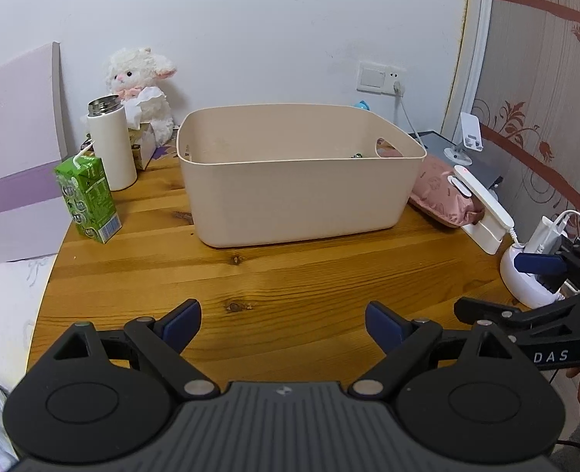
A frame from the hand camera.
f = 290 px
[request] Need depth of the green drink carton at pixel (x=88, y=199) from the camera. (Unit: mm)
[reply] roughly 278 mm
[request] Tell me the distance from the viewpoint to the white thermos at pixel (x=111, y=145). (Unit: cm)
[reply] roughly 36.5 cm
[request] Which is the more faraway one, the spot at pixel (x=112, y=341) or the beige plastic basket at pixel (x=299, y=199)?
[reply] the beige plastic basket at pixel (x=299, y=199)
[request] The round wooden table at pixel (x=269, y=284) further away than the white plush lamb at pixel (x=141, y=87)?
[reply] no
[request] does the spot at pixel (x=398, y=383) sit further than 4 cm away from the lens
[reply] yes
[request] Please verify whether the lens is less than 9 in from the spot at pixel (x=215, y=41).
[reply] no
